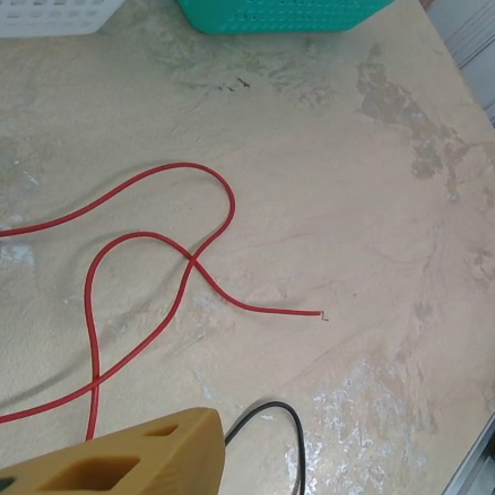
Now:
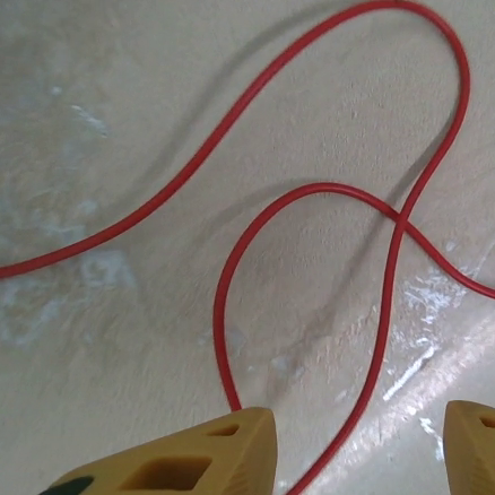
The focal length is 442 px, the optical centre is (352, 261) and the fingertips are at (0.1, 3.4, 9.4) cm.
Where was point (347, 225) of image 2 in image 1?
[164, 258]
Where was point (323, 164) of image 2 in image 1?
[156, 226]
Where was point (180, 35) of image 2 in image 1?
[92, 156]
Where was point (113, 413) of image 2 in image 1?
out of view
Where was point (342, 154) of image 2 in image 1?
[167, 224]
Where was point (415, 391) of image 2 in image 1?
[192, 354]
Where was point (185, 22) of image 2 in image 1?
[96, 151]
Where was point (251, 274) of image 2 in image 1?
[105, 271]
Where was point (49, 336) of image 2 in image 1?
out of view
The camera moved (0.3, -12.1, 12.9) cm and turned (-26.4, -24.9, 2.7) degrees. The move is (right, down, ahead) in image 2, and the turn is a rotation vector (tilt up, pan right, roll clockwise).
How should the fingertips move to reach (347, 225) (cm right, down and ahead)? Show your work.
In image 1: (164, 258)
Lens distortion: small
With the camera's turn undone = (164, 258) rotated by (26.4, 24.9, -2.7) degrees = (356, 50)
Parallax in y = 50 − 225 = -175 px
Pixels from centre = 50 − 261 = -211 px
Depth = (focal length × move down − pixels from centre × move ahead) ÷ parallax = (442 × (-12.1) − (-211) × 12.9) ÷ (-175) = (-5348.2 − (-2721.9)) ÷ (-175) = -2626.3 ÷ (-175) = 15.0 cm
Right of the camera = (x − centre x) × depth ÷ focal length = (347 − 352) × 15.0 ÷ 442 = -0.2 cm
Down from the camera = (y − centre y) × depth ÷ focal length = (225 − 261) × 15.0 ÷ 442 = -1.2 cm
Offset = (right, down, depth) − fingertips = (-0.2, -1.2, 15.0) − (0.1, 3.4, 9.4) = (-0.3, -4.6, 5.6) cm
Would the fingertips close on that exact spot? no
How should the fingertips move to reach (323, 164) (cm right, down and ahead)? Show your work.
In image 1: (156, 226)
Lens distortion: small
With the camera's turn undone = (156, 226) rotated by (26.4, 24.9, -2.7) degrees = (344, 14)
Parallax in y = 14 − 164 = -150 px
Pixels from centre = 14 − 261 = -247 px
Depth = (focal length × move down − pixels from centre × move ahead) ÷ parallax = (442 × (-12.1) − (-247) × 12.9) ÷ (-150) = (-5348.2 − (-3186.3)) ÷ (-150) = -2161.9 ÷ (-150) = 14.4 cm
Right of the camera = (x − centre x) × depth ÷ focal length = (323 − 352) × 14.4 ÷ 442 = -0.9 cm
Down from the camera = (y − centre y) × depth ÷ focal length = (164 − 261) × 14.4 ÷ 442 = -3.2 cm
Offset = (right, down, depth) − fingertips = (-0.9, -3.2, 14.4) − (0.1, 3.4, 9.4) = (-1.0, -6.6, 5.0) cm
Would the fingertips close on that exact spot? no
